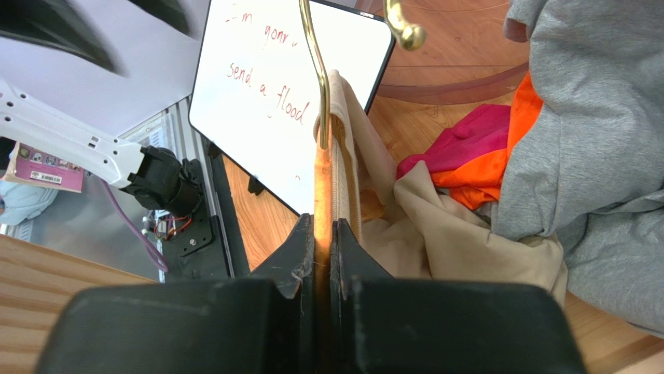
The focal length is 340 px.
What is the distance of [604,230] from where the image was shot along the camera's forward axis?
0.337m

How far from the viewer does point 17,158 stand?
698 millimetres

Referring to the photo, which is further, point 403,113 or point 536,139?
point 403,113

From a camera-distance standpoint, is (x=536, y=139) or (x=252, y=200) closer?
(x=536, y=139)

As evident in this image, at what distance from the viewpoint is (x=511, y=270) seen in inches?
12.28

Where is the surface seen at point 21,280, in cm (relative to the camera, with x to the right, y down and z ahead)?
(-8.9, 2.7, 9.6)

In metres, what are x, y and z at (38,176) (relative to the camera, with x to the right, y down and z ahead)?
(-0.628, -0.020, 0.717)

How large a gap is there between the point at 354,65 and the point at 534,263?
0.304 metres

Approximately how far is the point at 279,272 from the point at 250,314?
0.053m

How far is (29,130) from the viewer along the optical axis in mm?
410

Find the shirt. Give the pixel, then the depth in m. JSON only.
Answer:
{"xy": [444, 234], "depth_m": 0.348}

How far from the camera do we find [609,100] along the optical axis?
0.288 metres

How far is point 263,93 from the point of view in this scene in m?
0.550

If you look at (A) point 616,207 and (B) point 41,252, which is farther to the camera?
(A) point 616,207

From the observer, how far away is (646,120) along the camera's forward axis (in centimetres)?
27.5

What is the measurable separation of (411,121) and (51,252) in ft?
1.719

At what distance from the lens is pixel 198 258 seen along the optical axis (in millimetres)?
576

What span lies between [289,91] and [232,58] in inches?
6.48
